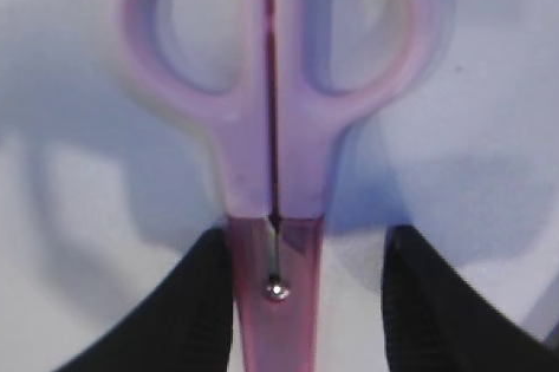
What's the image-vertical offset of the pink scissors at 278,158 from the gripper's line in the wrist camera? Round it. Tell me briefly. 2 cm up.
